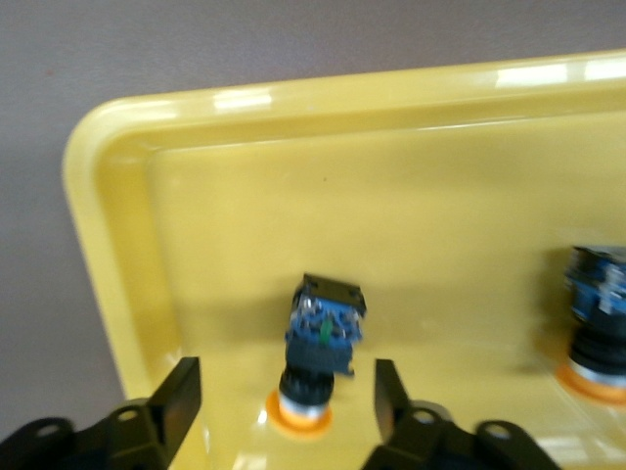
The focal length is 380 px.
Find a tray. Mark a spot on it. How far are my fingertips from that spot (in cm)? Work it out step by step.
Where the fingertips would meet: pixel (290, 374), depth: about 16.4 cm
Tray: pixel (442, 190), depth: about 19.8 cm
Ahead = object depth - fingertip depth = 19.8 - 16.4 = 3.4 cm
Right of the fingertips: about 7.7 cm
Down from the fingertips: about -8.4 cm
Distance = sqrt(ahead^2 + right^2 + down^2) = sqrt(3.4^2 + 7.7^2 + (-8.4)^2) = 11.9 cm
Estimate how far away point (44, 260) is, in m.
0.214
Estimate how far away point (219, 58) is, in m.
0.181
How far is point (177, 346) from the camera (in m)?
0.225
